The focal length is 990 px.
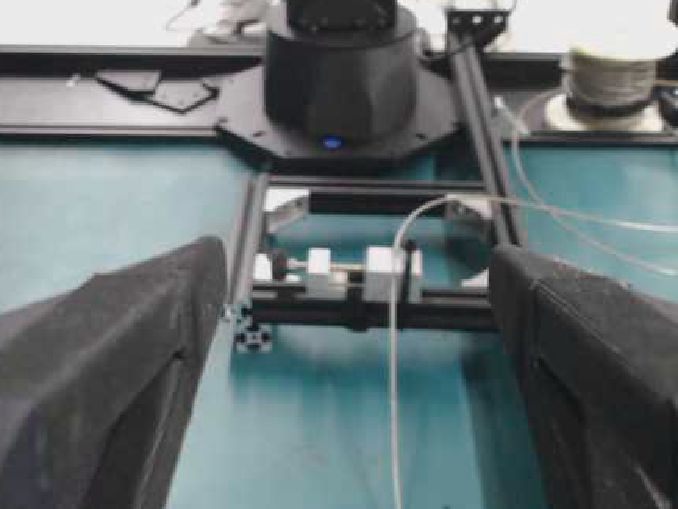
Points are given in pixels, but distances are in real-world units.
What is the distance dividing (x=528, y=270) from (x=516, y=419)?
0.42 meters

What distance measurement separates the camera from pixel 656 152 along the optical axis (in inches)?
32.29

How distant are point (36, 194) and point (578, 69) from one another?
17.83 inches

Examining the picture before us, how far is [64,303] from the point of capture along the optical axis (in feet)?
0.43

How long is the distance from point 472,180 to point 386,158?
0.224ft

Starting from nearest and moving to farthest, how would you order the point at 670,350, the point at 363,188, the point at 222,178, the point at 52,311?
the point at 670,350 → the point at 52,311 → the point at 363,188 → the point at 222,178

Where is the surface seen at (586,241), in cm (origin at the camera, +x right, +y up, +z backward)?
(17.5, 0.9, -70.3)

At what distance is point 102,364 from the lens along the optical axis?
119 millimetres

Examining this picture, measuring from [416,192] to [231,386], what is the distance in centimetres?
20.8

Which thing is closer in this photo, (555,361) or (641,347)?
(641,347)

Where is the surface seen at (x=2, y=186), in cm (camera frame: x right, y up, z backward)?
(-25.6, 5.2, -75.3)

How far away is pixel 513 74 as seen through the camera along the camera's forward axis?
94.2cm

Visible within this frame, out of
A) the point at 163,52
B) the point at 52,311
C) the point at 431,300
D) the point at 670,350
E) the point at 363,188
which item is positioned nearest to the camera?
the point at 670,350

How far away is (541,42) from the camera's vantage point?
3.376ft

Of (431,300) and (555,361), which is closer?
(555,361)

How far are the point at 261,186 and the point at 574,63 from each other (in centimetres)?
31.3

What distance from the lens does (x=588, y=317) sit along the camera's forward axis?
119 millimetres

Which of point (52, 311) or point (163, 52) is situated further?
point (163, 52)

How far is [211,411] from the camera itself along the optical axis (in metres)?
0.55

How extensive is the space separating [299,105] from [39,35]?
37.6 cm

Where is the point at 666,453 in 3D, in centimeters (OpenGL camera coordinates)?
(3.0, -1.9, -9.3)

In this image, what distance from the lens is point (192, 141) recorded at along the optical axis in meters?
0.82

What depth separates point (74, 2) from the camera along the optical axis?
3.639 feet
